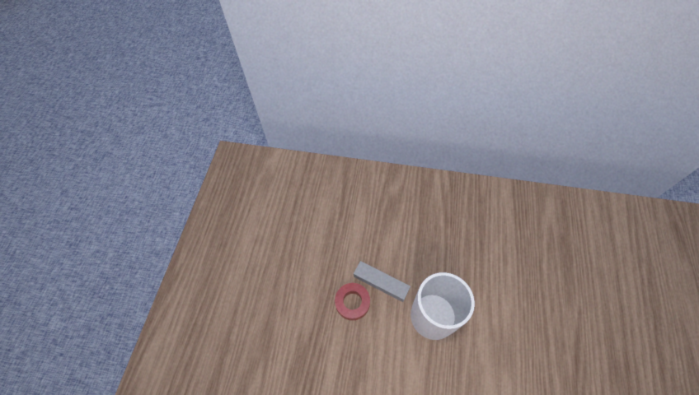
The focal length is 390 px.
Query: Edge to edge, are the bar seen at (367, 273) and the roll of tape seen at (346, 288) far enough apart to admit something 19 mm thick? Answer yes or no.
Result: no
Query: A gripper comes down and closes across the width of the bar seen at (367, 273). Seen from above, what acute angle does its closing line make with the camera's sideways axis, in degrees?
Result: 59°
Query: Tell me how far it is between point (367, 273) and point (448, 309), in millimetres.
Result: 150 mm
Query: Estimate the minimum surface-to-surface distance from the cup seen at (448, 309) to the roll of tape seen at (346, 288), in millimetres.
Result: 70 mm
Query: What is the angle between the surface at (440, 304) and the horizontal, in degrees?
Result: 0°
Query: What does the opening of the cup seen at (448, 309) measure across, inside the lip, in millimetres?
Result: 73 mm
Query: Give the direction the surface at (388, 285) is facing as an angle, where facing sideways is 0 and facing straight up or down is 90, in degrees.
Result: 89°
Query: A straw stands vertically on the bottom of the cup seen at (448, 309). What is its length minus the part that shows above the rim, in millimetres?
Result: 105 mm
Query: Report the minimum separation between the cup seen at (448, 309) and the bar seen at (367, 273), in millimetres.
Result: 16 mm
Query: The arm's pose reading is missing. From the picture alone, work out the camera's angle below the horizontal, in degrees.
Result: 61°
